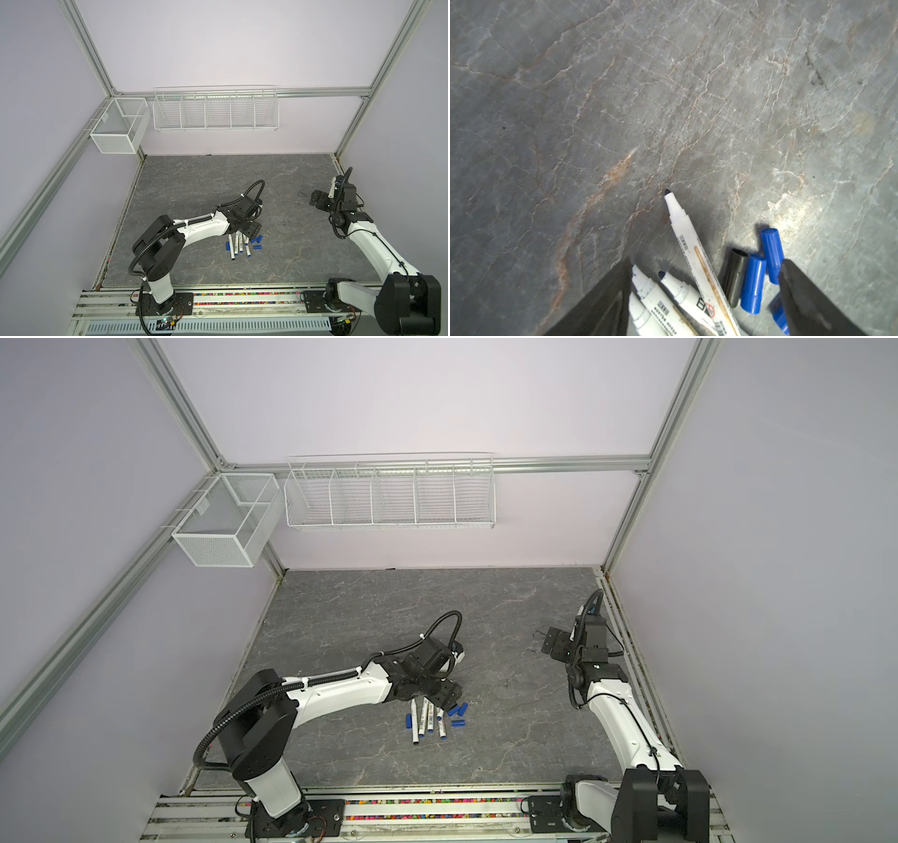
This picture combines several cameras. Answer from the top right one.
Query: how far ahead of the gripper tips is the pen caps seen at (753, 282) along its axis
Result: 2.4 centimeters more.
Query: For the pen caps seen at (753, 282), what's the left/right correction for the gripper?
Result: 3.9 centimeters to the right, roughly.
